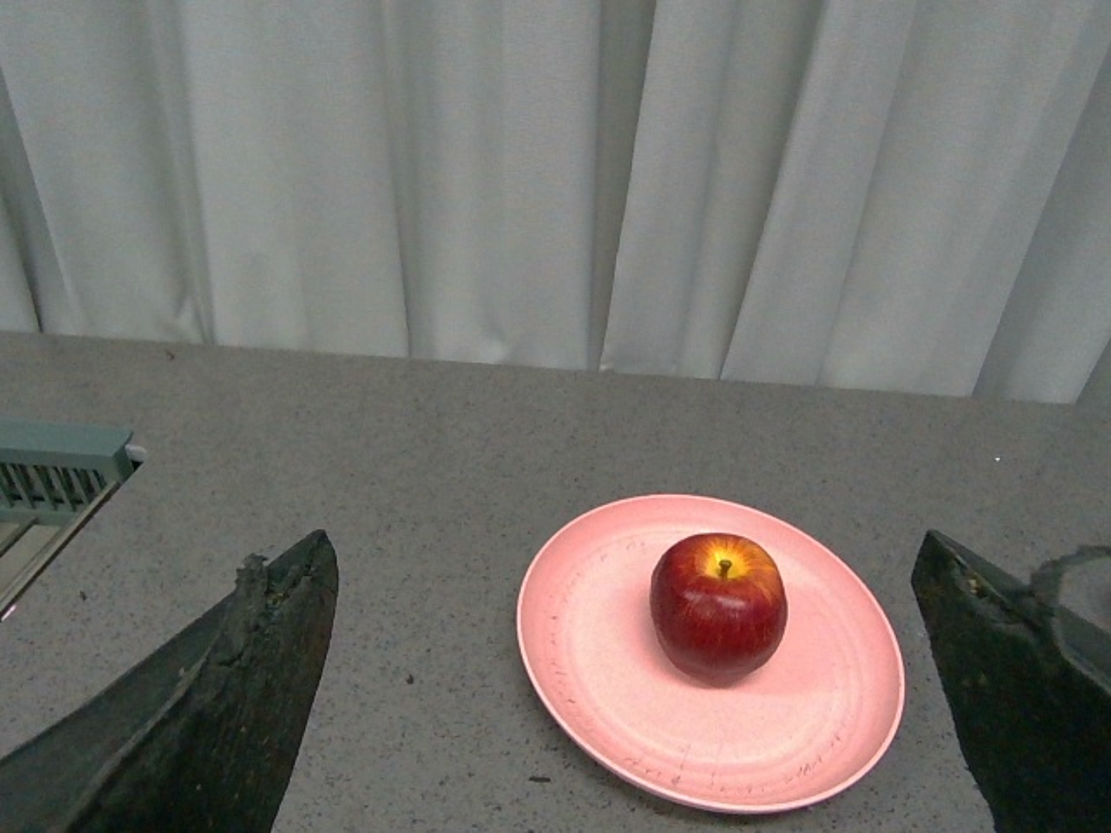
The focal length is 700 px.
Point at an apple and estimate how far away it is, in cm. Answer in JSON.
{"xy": [721, 604], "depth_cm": 36.7}
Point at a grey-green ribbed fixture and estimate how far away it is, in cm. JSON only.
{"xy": [52, 478], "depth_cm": 58.0}
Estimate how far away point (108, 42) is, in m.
0.577
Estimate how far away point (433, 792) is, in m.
0.346
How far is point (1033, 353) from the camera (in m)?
0.703
